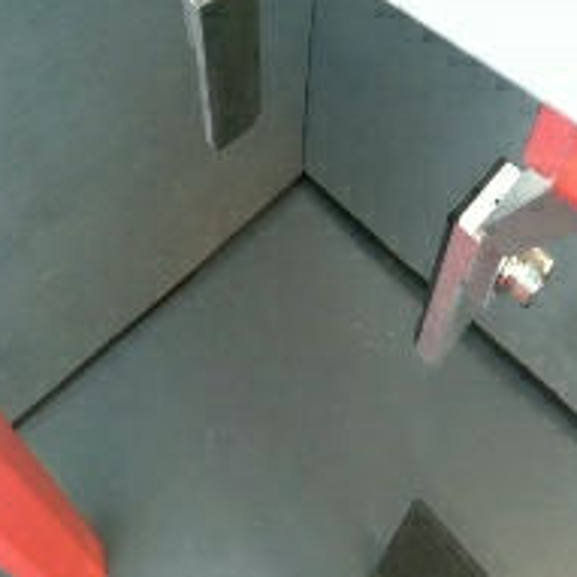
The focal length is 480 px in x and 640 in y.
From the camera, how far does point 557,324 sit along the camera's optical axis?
310 millimetres

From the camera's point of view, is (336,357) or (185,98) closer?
(336,357)

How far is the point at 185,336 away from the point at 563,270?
262 millimetres

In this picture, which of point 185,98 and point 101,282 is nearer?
point 101,282

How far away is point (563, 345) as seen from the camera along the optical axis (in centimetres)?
30.8

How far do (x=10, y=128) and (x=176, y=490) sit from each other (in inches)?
7.94

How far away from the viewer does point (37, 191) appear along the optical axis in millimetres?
312

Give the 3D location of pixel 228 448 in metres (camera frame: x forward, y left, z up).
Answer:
(0.303, 0.039, -0.078)

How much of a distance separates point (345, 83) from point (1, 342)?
0.291 metres

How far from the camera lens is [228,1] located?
124 millimetres

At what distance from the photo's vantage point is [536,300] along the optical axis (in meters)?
0.318

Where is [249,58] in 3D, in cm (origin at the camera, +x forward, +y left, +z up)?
(13.6, 1.1, 4.9)

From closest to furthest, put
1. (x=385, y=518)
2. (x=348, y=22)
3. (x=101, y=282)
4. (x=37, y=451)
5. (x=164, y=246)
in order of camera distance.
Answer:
(x=385, y=518) → (x=37, y=451) → (x=101, y=282) → (x=164, y=246) → (x=348, y=22)

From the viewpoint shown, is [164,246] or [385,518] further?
[164,246]

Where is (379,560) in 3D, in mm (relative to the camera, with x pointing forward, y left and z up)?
(269, -53, -119)

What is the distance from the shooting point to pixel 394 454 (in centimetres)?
30.0

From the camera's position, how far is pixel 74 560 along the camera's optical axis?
231 mm

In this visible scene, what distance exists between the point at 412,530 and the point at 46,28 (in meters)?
0.322

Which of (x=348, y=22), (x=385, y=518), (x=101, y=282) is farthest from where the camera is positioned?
(x=348, y=22)

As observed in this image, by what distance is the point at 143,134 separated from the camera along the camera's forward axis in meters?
0.346

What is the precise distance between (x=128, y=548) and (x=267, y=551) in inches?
3.22

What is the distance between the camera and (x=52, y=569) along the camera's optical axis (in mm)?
218

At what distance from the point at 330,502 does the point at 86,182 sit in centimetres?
22.8
